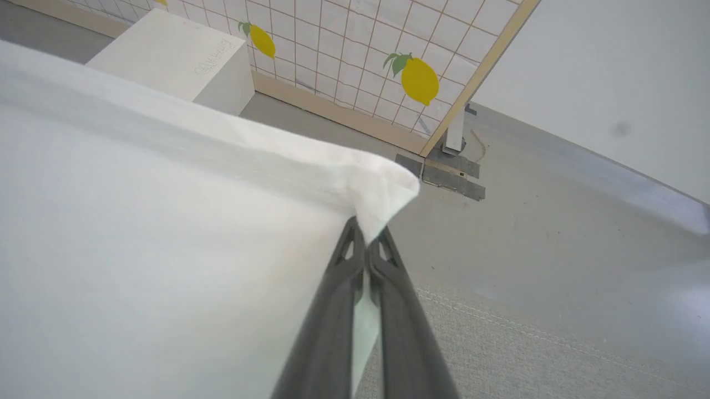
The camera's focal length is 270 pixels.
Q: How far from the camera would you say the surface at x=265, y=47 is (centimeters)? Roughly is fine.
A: 58 centimeters
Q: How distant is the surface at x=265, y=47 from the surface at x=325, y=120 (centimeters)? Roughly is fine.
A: 21 centimeters
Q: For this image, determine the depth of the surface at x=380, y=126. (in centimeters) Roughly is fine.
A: 66 centimeters
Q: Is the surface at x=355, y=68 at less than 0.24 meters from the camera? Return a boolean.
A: false
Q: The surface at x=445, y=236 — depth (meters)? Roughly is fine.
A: 0.61 meters
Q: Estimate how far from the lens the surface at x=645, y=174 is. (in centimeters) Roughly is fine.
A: 74 centimeters
